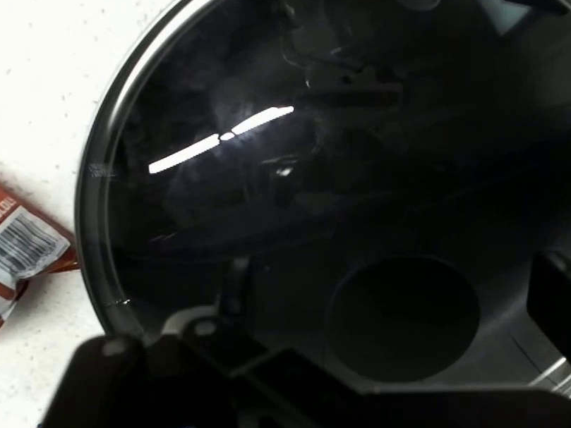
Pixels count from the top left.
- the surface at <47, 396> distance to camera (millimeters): 359
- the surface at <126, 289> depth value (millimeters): 266
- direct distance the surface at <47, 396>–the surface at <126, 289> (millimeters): 153
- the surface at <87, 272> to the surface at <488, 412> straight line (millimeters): 210
